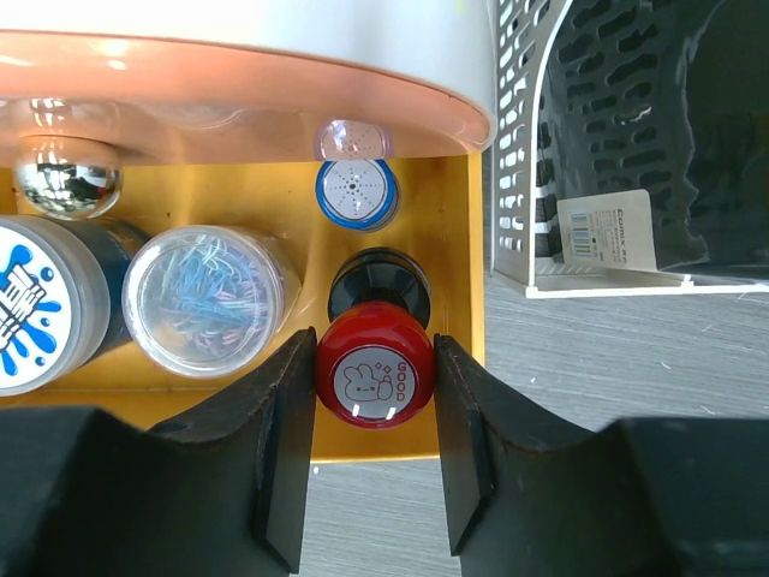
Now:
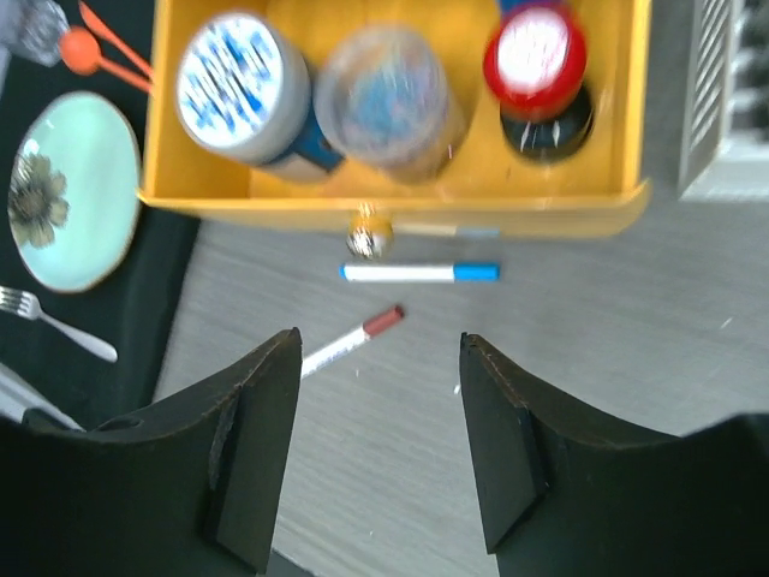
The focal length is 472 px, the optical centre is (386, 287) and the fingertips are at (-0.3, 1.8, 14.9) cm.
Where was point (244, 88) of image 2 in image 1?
[22, 321]
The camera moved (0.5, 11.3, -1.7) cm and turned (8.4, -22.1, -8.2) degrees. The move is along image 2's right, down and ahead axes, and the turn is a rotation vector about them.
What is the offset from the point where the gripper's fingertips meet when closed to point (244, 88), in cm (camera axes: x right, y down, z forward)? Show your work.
In image 1: (22, 321)
Lens distortion: small
With the camera's turn undone = (22, 321) rotated by (-8.4, 22.1, 8.2) degrees = (247, 347)
Shift in y = 347 - 88 = 259 px
Pixels from centre = 347 - 287 = 60 px
Depth = (focal length * move down - pixels from centre * move ahead) / shift = (472 * 11.3 - 60 * (-1.7)) / 259 = (5333.6 - (-102)) / 259 = 5435.6 / 259 = 21.0 cm
Right of the camera ~ -6.4 cm
Down from the camera ~ -9.0 cm
Offset = (right, down, depth) - fingertips = (-6.4, -9.0, 21.0) - (-0.3, 1.8, 14.9) = (-6.1, -10.8, 6.1) cm
Would the fingertips close on that exact spot? no
